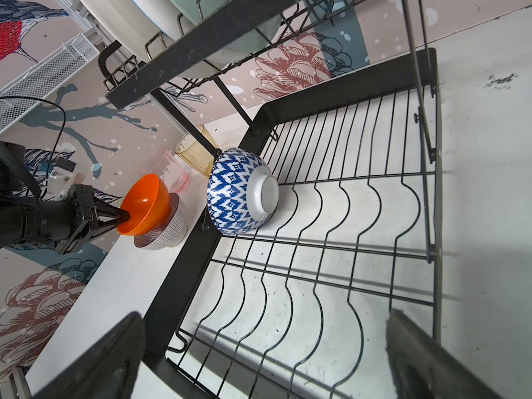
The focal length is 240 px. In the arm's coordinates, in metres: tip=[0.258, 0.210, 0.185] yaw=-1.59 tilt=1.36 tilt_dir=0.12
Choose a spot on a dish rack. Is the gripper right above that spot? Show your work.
Dish rack: pixel (267, 315)
Spot straight below the gripper: (377, 398)
Error right in the image ≈ -0.089 m
Error up in the image ≈ 0.072 m
Image right, in the arm's axes = (cos(yaw), sin(yaw)) = (cos(-1.59), sin(-1.59)) = (-0.019, -1.000)
Image up, in the arm's axes = (-sin(yaw), cos(yaw)) = (1.000, -0.019)
Move = error right * image right + error up * image up = -0.089 * (-0.019, -1.000) + 0.072 * (1.000, -0.019) = (0.074, 0.088) m
Target = tip + move = (0.258, 0.210) + (0.074, 0.088) = (0.332, 0.298) m
Length of the move = sqrt(0.074^2 + 0.088^2) = 0.115 m
Lined up (within 0.02 m)? 0.115 >= 0.02, so no
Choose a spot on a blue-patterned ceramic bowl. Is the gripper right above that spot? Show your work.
Blue-patterned ceramic bowl: pixel (243, 184)
Spot straight below the gripper: (377, 398)
Error right in the image ≈ -0.072 m
Error up in the image ≈ 0.185 m
Image right, in the arm's axes = (cos(yaw), sin(yaw)) = (cos(-1.59), sin(-1.59)) = (-0.019, -1.000)
Image up, in the arm's axes = (-sin(yaw), cos(yaw)) = (1.000, -0.019)
Move = error right * image right + error up * image up = -0.072 * (-0.019, -1.000) + 0.185 * (1.000, -0.019) = (0.186, 0.068) m
Target = tip + move = (0.258, 0.210) + (0.186, 0.068) = (0.444, 0.278) m
Length of the move = sqrt(0.186^2 + 0.068^2) = 0.198 m
Lined up (within 0.02 m)? 0.198 >= 0.02, so no
